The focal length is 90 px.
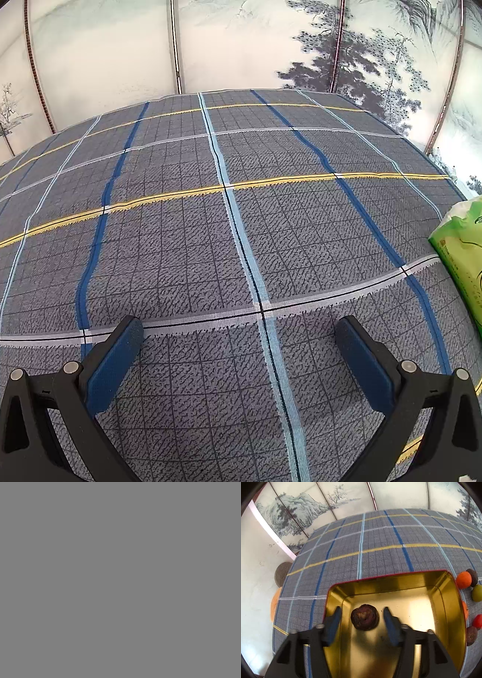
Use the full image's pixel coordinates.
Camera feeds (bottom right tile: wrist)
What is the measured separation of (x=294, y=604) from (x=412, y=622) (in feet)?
0.89

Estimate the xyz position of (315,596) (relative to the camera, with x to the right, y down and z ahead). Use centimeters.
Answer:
(-10.7, 2.8, 19.1)

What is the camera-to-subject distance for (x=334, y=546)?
10.58 inches

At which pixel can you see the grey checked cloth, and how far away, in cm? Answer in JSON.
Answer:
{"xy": [376, 542], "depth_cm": 21.7}

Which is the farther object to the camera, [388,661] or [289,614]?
[289,614]

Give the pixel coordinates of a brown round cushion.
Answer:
[281, 574]

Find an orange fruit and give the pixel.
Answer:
(463, 580)

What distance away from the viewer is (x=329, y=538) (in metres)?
0.32

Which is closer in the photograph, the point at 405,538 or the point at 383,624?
the point at 383,624

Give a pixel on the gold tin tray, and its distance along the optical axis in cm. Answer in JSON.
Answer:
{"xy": [393, 581], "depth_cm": 11.5}

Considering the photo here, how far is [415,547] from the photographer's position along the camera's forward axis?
176 mm

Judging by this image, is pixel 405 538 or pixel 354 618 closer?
pixel 354 618

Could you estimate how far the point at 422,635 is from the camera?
0.195ft

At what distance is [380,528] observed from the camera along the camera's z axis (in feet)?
0.82

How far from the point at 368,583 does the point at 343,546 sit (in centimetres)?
18.2

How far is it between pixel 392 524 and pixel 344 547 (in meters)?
0.18

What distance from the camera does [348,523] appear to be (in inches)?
13.67

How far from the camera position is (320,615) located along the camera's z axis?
0.539ft

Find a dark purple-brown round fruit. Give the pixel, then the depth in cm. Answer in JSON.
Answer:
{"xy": [365, 617], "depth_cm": 11.1}

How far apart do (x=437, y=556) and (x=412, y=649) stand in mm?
199

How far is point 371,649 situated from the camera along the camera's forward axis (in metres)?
0.11

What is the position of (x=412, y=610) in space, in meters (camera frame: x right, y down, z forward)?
(0.076, 0.039, 0.121)
